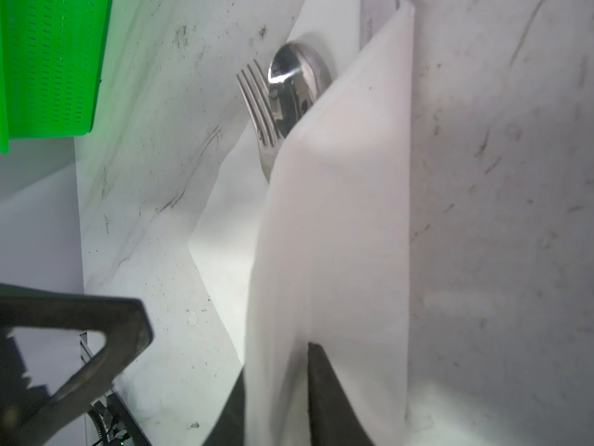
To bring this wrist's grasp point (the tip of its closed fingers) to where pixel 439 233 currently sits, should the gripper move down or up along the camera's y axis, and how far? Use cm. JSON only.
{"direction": "up", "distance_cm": 4.4}

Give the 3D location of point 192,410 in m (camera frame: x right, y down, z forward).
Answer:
(-0.095, 0.158, 0.224)

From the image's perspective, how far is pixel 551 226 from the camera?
0.078 m

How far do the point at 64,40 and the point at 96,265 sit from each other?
11.79 inches

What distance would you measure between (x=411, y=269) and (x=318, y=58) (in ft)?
0.305

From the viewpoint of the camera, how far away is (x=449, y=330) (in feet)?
0.315

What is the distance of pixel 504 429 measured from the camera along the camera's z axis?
0.089 meters

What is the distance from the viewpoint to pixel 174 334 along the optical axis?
0.235m

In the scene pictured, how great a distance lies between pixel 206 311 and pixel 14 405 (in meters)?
0.113

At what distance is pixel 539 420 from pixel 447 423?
2.8 centimetres

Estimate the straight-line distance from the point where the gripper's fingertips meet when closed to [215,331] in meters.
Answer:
0.114

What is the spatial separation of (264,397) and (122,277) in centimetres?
33.0

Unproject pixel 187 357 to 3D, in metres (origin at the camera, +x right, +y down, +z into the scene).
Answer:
(-0.099, 0.113, 0.222)

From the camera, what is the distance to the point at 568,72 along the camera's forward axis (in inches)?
2.89

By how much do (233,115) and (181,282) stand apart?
144 millimetres

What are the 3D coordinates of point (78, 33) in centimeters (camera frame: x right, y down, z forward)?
(-25.4, -20.6, 27.0)

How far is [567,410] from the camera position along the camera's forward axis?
8.0cm

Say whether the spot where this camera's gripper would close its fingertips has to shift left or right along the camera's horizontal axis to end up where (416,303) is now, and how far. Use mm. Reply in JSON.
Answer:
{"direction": "right", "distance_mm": 53}

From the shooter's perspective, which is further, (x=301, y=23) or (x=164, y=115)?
(x=164, y=115)

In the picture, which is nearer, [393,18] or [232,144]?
[393,18]

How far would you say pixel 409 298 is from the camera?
0.337 feet

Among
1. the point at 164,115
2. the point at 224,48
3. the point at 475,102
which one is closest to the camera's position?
the point at 475,102

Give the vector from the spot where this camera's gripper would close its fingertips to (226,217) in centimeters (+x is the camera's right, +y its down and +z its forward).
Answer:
(-4.3, -5.1, 7.5)

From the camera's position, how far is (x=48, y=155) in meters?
0.442

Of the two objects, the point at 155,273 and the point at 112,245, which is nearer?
the point at 155,273

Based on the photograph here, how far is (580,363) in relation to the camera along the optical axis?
0.253 feet

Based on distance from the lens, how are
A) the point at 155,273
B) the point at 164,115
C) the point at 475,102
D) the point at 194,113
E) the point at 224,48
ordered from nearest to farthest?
1. the point at 475,102
2. the point at 224,48
3. the point at 194,113
4. the point at 164,115
5. the point at 155,273
